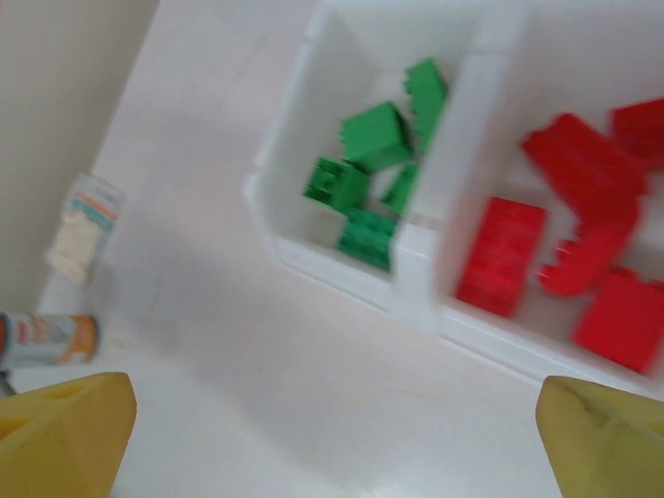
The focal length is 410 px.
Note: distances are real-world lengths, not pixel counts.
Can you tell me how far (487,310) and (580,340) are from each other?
4.7cm

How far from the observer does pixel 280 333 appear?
1.050 ft

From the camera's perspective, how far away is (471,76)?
0.20m

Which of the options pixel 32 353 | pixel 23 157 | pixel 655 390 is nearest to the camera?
pixel 655 390

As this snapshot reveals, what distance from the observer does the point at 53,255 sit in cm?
48.2

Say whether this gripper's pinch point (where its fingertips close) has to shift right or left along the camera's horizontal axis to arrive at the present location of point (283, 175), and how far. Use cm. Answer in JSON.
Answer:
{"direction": "left", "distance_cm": 3.2}

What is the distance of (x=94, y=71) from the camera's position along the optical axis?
53.8 centimetres

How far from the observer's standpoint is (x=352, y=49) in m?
0.28

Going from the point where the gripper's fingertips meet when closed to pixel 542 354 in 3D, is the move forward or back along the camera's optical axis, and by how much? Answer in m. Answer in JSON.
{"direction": "forward", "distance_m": 0.096}

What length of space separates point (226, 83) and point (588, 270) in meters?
0.36

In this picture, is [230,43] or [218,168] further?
[230,43]

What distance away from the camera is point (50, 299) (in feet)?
1.64

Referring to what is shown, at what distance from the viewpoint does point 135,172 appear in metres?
0.46

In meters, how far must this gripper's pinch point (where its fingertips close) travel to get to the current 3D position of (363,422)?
0.20

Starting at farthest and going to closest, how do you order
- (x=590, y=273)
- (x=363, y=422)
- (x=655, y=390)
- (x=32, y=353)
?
1. (x=32, y=353)
2. (x=363, y=422)
3. (x=590, y=273)
4. (x=655, y=390)

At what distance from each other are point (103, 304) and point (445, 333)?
15.02 inches

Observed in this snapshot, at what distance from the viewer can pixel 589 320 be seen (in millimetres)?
192

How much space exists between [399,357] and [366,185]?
0.12m

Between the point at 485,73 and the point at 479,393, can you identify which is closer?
the point at 485,73

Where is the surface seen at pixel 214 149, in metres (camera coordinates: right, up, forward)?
(-0.113, 0.097, 0.399)

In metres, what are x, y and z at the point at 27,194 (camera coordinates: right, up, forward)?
(-0.392, 0.071, 0.522)

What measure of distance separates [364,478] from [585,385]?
8.72 inches

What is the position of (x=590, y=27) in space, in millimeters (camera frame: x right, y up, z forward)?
(122, 103, 188)

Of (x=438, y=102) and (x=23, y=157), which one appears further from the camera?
(x=23, y=157)

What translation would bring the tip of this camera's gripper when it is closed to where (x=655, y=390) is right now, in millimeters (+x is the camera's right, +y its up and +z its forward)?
(136, -26, 77)

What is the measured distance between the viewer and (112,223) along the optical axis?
460 millimetres
